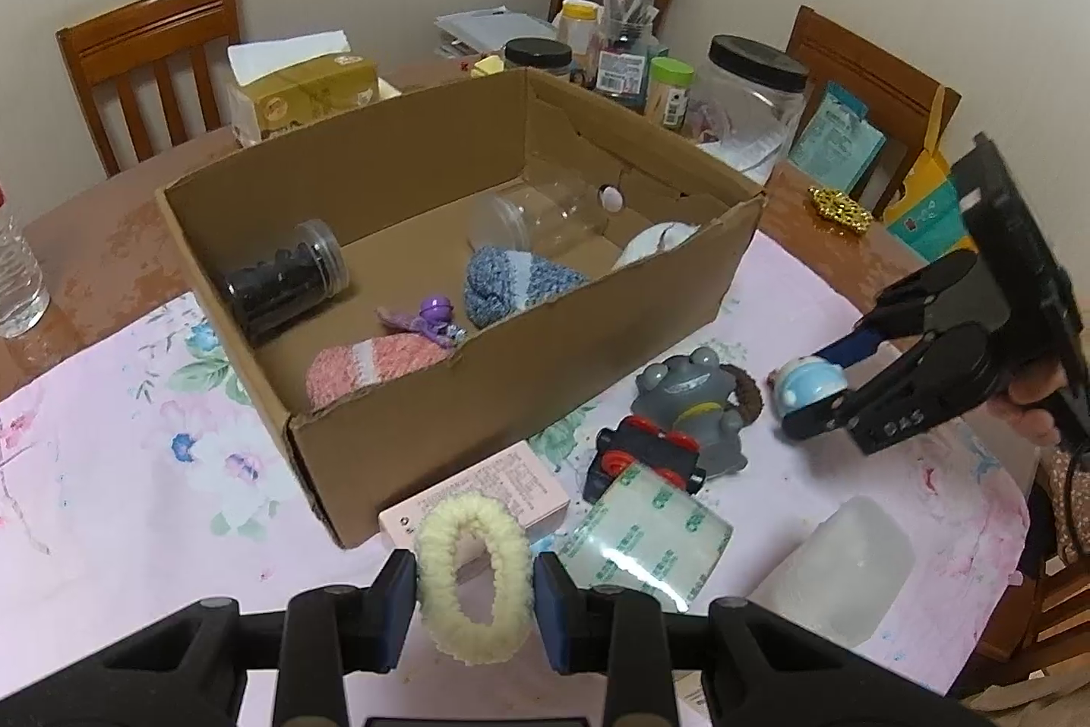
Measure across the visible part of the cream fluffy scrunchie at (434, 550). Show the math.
True size: about 4.7 cm
Edges: (468, 492), (481, 664)
Size in pixels = sqrt((481 - 468)^2 + (664 - 492)^2) = 172 px
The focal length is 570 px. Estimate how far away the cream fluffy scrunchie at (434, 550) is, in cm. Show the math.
Depth = focal length * true size / size in pixels = 570 * 4.7 / 172 = 15.6 cm
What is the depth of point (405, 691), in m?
0.228
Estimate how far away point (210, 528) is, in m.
0.269
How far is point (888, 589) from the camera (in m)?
0.171
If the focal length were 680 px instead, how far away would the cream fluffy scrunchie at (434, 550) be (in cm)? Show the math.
Depth = focal length * true size / size in pixels = 680 * 4.7 / 172 = 18.6 cm
